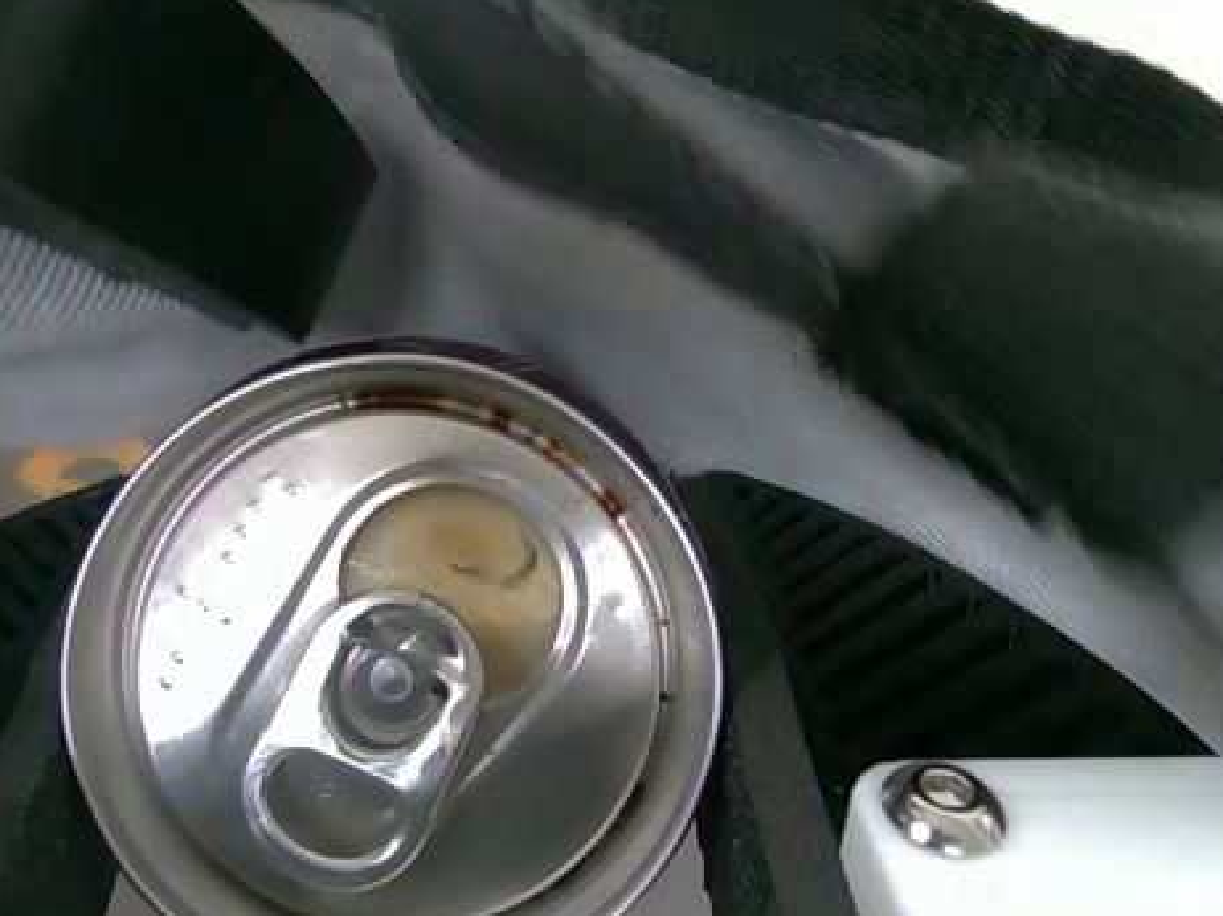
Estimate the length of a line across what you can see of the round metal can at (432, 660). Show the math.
Physical span ≈ 5.2 cm
Endpoints: (90, 798), (697, 555)
Span in the image = √((697 − 90)² + (798 − 555)²) = 654 px
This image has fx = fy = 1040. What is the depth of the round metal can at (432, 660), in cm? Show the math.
Depth = focal length × physical span ÷ span in the image = 1040 × 5.2 ÷ 654 = 8.3 cm
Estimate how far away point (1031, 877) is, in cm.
6.1
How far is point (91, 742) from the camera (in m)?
0.082
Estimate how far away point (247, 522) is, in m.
0.086
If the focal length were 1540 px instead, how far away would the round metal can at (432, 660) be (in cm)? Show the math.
Depth = focal length × physical span ÷ span in the image = 1540 × 5.2 ÷ 654 = 12.2 cm
